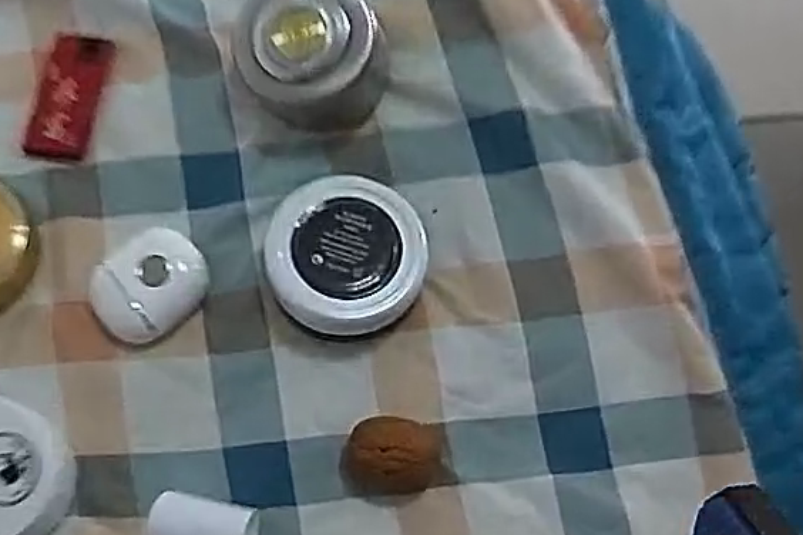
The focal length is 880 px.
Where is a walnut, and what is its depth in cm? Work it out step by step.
Position in the image: (389, 451)
Edges: (342, 455), (444, 455)
Span in pixels = 444 - 342 = 102 px
Real span ≈ 4.9 cm
Distance from the camera = focal length · real span / span in pixels = 880 · 4.9 / 102 = 42.3 cm
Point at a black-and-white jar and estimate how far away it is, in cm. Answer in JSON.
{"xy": [345, 251], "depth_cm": 43.1}
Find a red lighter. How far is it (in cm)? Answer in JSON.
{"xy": [67, 94], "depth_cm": 47.2}
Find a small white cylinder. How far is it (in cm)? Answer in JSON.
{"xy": [201, 534], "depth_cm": 40.2}
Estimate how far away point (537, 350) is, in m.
0.423
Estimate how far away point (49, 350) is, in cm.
43.3
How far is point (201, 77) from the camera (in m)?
0.474
